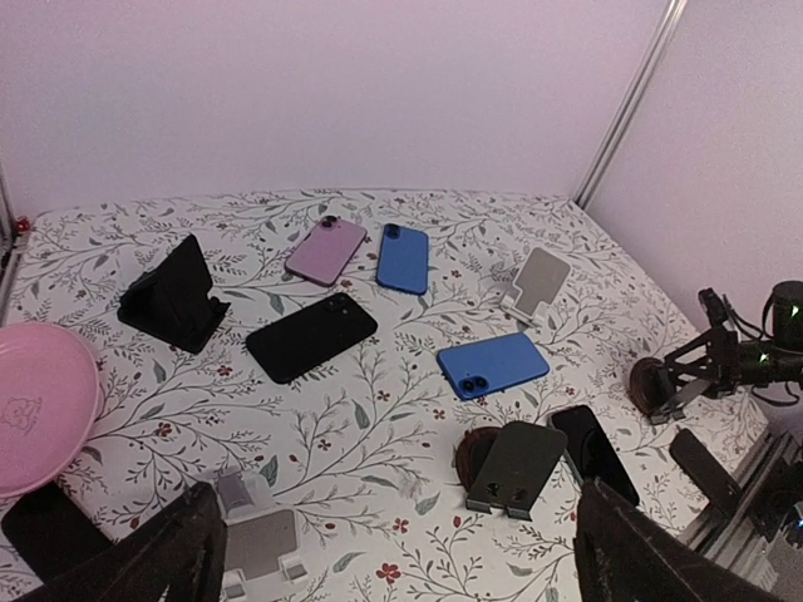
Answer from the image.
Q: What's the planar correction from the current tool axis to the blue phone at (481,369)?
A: Right 97mm; down 206mm.
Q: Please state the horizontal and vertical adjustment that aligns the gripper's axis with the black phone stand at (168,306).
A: Left 219mm; down 81mm.
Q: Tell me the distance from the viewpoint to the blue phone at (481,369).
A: Around 496mm.
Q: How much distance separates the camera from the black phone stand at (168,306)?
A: Around 367mm.
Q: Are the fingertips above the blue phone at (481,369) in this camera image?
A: No.
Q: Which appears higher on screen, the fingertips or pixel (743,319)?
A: Pixel (743,319).
